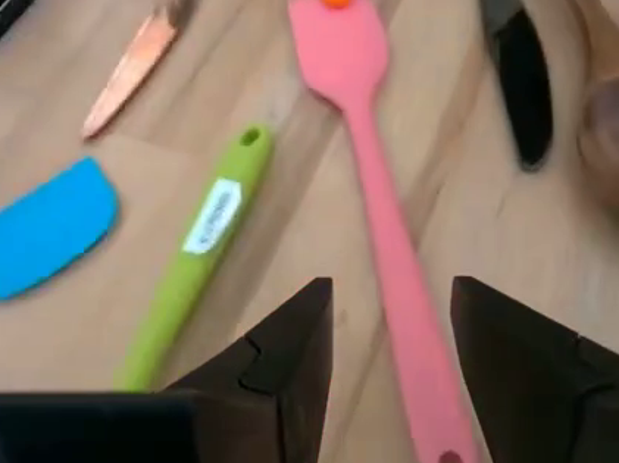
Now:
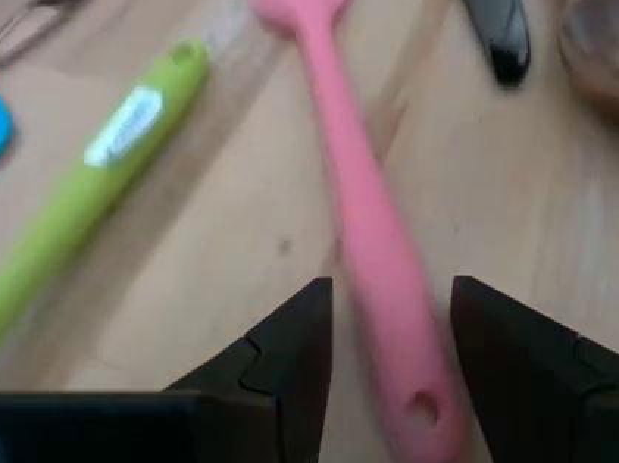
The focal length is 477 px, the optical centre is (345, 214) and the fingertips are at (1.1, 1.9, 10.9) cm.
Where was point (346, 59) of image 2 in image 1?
[388, 134]
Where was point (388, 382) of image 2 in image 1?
[424, 447]
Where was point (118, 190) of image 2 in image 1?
[209, 271]
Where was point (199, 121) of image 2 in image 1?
[268, 198]
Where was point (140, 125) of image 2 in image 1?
[224, 217]
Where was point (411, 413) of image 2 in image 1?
out of view
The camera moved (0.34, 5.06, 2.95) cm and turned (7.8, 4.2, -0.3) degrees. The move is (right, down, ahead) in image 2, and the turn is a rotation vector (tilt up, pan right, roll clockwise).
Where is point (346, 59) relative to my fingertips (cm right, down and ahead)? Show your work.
Match in image 1: (388, 134)
Lens distortion: small
Without the rotation = (388, 134) rotated by (-7.8, -4.2, 0.3) degrees = (353, 200)
Disparity in y = 200 - 59 = 141 px
Pixels from centre = 200 - 214 = -14 px
Depth = (focal length * move down - pixels from centre * move ahead) / disparity = (477 * 5.06 - (-14) * 2.95) / 141 = (2413.62 - (-41.3)) / 141 = 2454.92 / 141 = 17.4 cm
Right of the camera = (x - centre x) * depth / focal length = (346 - 345) * 17.4 / 477 = 0.0 cm
Down from the camera = (y - centre y) * depth / focal length = (59 - 214) * 17.4 / 477 = -5.7 cm
From the fingertips = (right, down, depth) - fingertips = (0.0, -5.7, 17.4) - (1.1, 1.9, 10.9) = (-1.1, -7.6, 6.5) cm
If I closed now, would that point be between the fingertips? no
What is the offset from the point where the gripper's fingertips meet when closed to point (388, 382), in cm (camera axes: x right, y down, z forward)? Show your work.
Match in image 1: (424, 447)
Lens distortion: small
Without the rotation = (424, 447) rotated by (-7.8, -4.2, 0.3) degrees = (392, 531)
Disparity in y = 531 - 382 = 149 px
Pixels from centre = 531 - 214 = 317 px
Depth = (focal length * move down - pixels from centre * move ahead) / disparity = (477 * 5.06 - 317 * 2.95) / 149 = (2413.62 - 935.15) / 149 = 1478.47 / 149 = 9.9 cm
Right of the camera = (x - centre x) * depth / focal length = (388 - 345) * 9.9 / 477 = 0.9 cm
Down from the camera = (y - centre y) * depth / focal length = (382 - 214) * 9.9 / 477 = 3.5 cm
From the fingertips = (right, down, depth) - fingertips = (0.9, 3.5, 9.9) - (1.1, 1.9, 10.9) = (-0.2, 1.6, -1.0) cm
If I closed now, would that point be between the fingertips? maybe
